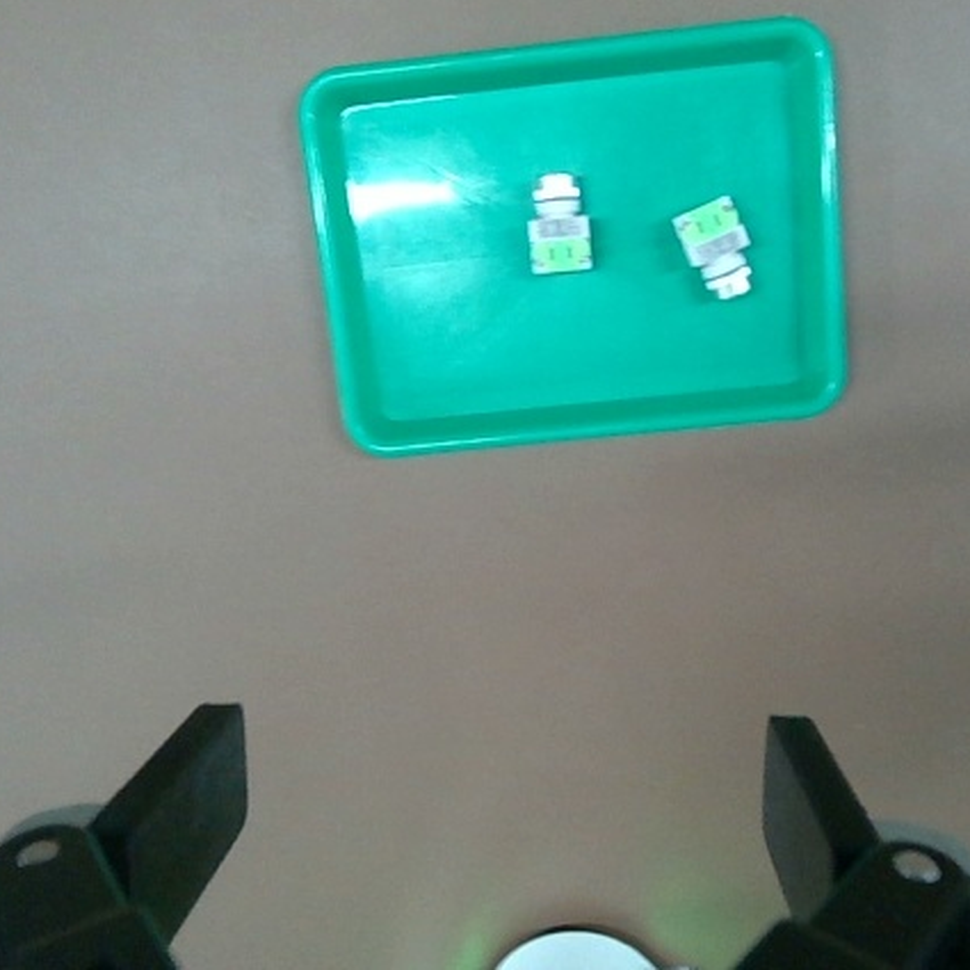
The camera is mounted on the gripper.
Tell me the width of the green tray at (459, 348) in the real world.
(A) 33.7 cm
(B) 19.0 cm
(A) 33.7 cm
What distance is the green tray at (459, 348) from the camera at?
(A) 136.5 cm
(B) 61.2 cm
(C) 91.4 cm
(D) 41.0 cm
(B) 61.2 cm
